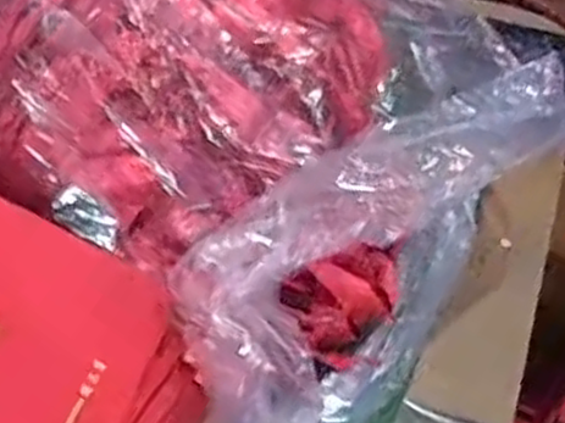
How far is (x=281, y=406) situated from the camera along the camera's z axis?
0.458 m

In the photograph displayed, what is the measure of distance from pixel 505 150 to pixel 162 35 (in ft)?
0.658

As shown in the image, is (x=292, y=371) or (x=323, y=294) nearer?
(x=292, y=371)

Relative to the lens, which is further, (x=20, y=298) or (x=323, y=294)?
(x=323, y=294)

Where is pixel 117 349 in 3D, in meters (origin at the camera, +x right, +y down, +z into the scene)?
(-0.080, 0.067, 0.425)

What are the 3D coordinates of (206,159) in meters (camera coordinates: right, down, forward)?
(-0.044, -0.030, 0.504)

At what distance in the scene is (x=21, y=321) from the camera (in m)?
0.415

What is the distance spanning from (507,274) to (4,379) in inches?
13.68

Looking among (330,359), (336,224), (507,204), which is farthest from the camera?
(507,204)

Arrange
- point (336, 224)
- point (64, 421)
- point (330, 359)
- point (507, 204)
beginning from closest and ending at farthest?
1. point (64, 421)
2. point (336, 224)
3. point (330, 359)
4. point (507, 204)

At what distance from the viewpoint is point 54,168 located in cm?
46.7

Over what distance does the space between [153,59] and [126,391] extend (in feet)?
0.608

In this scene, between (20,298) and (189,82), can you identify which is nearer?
(20,298)

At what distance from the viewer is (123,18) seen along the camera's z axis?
48.5cm

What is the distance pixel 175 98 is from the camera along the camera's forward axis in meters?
0.493

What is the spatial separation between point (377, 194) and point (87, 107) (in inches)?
6.51

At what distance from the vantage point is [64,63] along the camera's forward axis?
1.547 ft

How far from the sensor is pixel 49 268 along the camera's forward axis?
42.8cm

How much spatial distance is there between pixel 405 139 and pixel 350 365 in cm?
14.1

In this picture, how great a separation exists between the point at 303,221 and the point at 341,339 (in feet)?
0.309

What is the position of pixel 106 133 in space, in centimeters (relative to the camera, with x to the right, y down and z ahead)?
(-9.7, -4.3, 47.9)

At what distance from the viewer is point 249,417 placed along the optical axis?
453 mm

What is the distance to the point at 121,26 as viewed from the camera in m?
0.483
